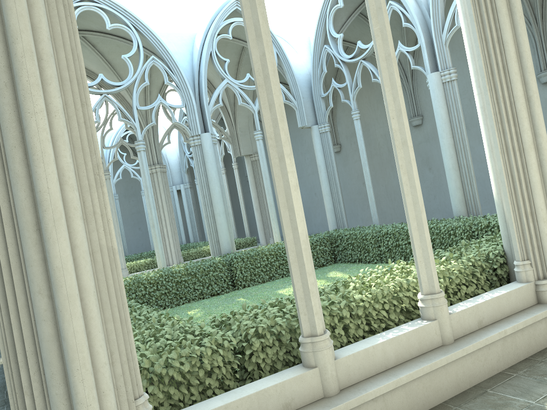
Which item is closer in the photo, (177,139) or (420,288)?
(420,288)

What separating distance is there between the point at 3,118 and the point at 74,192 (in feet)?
1.75

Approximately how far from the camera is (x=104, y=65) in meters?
14.6

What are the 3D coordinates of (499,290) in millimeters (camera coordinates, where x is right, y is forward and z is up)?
(2260, 4732, -851)

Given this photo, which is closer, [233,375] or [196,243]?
[233,375]

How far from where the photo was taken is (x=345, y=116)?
64.5 feet

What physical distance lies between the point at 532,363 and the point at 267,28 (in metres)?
3.71

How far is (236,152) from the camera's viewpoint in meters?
17.9

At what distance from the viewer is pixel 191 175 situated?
30397 mm

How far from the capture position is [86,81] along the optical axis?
116 inches

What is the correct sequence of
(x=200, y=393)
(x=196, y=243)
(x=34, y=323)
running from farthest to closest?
(x=196, y=243) > (x=200, y=393) > (x=34, y=323)

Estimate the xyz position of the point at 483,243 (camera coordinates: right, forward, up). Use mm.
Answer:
(2570, 5793, -474)

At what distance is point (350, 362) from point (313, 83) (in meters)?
11.6

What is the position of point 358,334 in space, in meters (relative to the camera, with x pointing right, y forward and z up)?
(0.75, 4.18, -1.15)

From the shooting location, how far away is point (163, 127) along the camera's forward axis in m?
27.2

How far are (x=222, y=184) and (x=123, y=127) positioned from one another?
13.9 m

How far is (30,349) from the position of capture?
257cm

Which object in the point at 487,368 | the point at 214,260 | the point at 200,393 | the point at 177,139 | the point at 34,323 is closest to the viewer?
the point at 34,323

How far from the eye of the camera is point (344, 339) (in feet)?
13.4

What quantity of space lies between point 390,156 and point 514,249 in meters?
13.2

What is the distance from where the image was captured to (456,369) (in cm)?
395

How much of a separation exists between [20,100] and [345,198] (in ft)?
60.7

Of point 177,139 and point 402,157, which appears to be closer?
point 402,157
